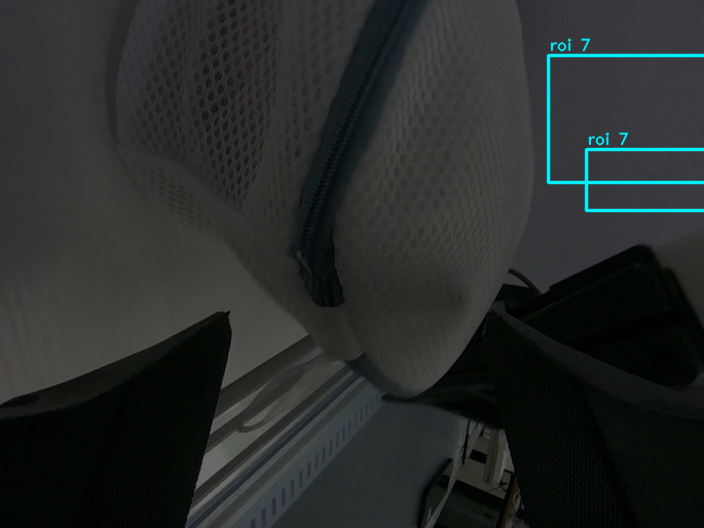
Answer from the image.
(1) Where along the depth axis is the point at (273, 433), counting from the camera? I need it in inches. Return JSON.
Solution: {"value_in": 12.1}
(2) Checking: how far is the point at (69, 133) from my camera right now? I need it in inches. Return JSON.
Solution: {"value_in": 6.2}
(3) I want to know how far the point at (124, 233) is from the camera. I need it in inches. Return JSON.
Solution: {"value_in": 7.2}
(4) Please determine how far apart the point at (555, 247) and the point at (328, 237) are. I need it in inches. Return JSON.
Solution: {"value_in": 28.0}
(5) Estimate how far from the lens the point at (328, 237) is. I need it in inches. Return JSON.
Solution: {"value_in": 4.3}
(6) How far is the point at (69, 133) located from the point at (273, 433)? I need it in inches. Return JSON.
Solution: {"value_in": 9.1}
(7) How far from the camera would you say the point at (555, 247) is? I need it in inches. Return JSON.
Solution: {"value_in": 28.8}
